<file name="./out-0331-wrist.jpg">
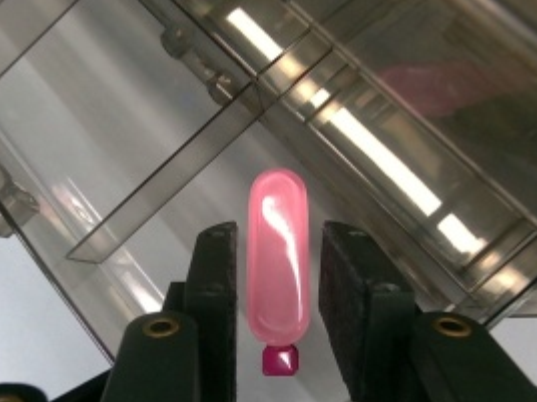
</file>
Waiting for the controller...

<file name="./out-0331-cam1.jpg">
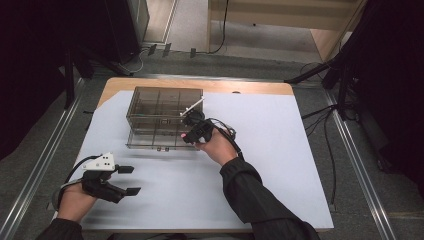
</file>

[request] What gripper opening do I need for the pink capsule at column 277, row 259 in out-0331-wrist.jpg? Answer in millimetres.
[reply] 13 mm
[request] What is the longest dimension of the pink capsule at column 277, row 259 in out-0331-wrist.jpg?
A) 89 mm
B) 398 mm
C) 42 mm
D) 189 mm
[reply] C) 42 mm
